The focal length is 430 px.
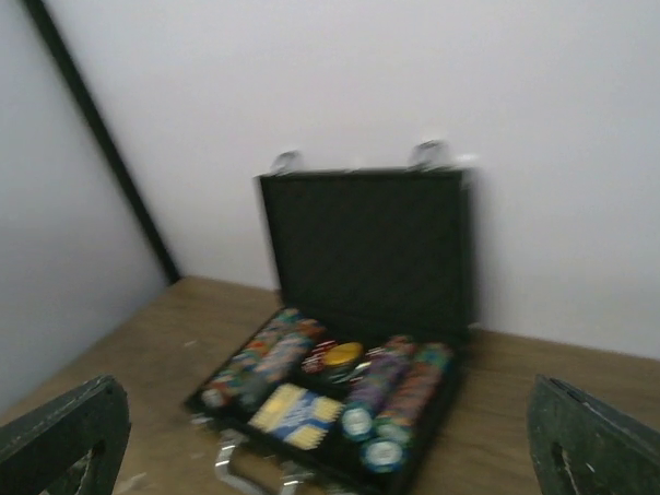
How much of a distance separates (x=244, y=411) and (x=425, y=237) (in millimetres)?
297

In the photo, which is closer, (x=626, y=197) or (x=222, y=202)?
(x=626, y=197)

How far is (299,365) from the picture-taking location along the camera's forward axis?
21.98 inches

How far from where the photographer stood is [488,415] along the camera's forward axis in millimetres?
441

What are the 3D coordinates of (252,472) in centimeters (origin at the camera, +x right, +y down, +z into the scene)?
(-8.4, 24.4, 45.7)

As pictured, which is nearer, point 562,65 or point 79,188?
point 562,65

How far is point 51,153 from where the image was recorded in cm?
75.9

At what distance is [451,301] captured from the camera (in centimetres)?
49.3

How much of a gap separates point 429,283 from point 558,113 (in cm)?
21.9

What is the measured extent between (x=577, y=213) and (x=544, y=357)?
0.17 metres

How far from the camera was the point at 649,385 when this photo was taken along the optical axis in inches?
16.67

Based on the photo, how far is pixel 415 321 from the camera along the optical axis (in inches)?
21.02

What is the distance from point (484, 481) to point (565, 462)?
36.2 cm

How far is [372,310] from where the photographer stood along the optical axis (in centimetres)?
57.1

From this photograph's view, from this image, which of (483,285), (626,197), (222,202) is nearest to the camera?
(626,197)

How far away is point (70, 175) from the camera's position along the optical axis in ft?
2.58

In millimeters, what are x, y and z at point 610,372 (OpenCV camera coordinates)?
(293, 130, 446)

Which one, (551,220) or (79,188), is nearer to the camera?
(551,220)

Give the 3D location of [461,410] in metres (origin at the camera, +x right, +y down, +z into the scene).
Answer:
(0.141, 0.174, 0.456)

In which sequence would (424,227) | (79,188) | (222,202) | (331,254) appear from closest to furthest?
(424,227) < (331,254) < (222,202) < (79,188)

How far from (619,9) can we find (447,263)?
266 millimetres

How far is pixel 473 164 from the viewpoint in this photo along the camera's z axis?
456mm

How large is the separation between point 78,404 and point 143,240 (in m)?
0.92
